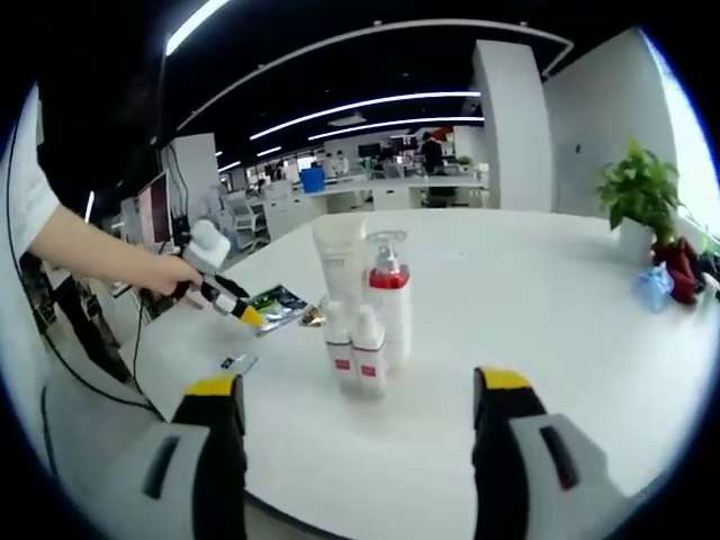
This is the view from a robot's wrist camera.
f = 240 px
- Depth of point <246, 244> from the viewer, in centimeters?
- 339.3cm.
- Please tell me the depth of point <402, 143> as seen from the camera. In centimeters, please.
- 433.9cm.
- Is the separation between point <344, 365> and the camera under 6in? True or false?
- False.
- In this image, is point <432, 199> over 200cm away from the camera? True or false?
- True.
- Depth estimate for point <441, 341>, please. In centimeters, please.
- 30.5cm.
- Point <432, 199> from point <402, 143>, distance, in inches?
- 82.3in.
